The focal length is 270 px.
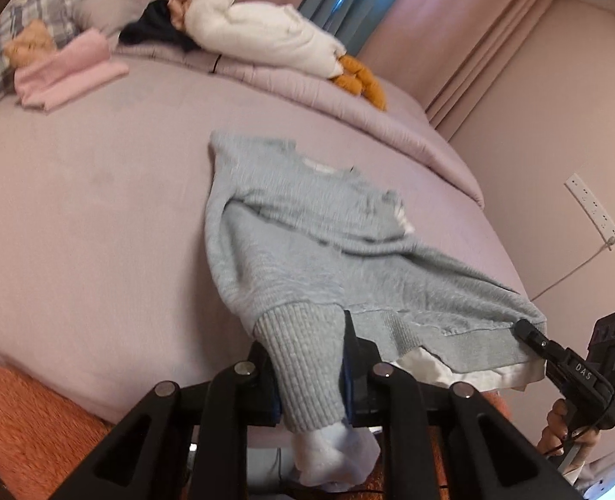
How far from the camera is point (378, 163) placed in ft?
2.092

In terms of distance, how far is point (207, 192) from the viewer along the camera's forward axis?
1.028 ft

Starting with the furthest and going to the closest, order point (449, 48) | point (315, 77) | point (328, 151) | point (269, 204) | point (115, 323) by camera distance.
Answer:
point (449, 48) > point (315, 77) > point (328, 151) > point (269, 204) > point (115, 323)

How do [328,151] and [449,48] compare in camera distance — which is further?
[449,48]

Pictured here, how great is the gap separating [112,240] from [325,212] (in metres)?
0.273

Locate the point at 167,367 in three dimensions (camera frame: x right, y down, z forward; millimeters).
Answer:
(-115, 96, 180)

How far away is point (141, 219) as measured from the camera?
25.0cm

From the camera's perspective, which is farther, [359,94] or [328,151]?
[359,94]

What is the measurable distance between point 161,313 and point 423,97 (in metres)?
1.727

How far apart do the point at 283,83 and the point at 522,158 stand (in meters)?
1.310

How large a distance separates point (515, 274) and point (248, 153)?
86.3cm

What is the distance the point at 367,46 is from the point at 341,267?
4.716 ft

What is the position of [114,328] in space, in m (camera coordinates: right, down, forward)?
(-0.165, 0.066, 0.174)

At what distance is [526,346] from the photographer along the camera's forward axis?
0.185 metres

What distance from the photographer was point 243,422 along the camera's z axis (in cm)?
6.2

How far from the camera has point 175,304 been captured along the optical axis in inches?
8.43

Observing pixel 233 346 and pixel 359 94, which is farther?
pixel 359 94

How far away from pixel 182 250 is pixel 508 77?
1986mm

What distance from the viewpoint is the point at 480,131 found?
1321 millimetres

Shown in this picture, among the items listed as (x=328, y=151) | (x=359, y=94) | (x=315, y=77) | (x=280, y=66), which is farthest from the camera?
(x=359, y=94)

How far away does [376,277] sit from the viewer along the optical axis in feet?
1.022

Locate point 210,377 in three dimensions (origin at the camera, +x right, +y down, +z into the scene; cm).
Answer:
(-8.1, 10.5, 19.1)

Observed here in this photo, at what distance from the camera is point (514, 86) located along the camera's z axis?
103.3 centimetres
